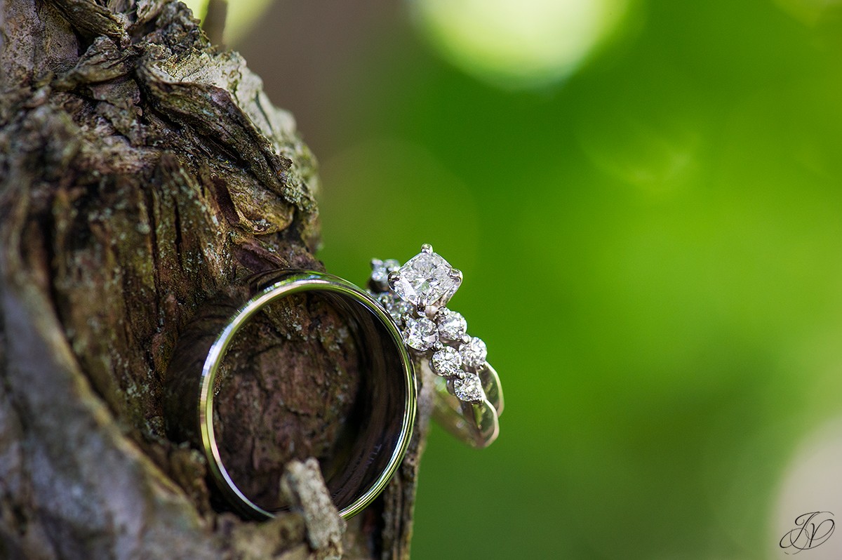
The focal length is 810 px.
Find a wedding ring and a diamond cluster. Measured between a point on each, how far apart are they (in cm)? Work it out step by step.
Wedding ring: pixel (371, 404), depth ≈ 7.5 cm
Diamond cluster: pixel (431, 317), depth ≈ 7.5 cm
Difference in the image plane ≈ 1.0 cm
Depth difference = 7.5 − 7.5 = 0.0 cm
Straight-line distance = √(difference in the image plane² + depth difference²) = √(1.0² + 0.0²) = 1.0 cm
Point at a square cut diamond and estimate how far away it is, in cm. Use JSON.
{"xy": [426, 281], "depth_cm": 7.4}
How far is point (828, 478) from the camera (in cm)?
10.1
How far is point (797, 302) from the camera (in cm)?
10.4
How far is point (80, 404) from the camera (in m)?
0.05
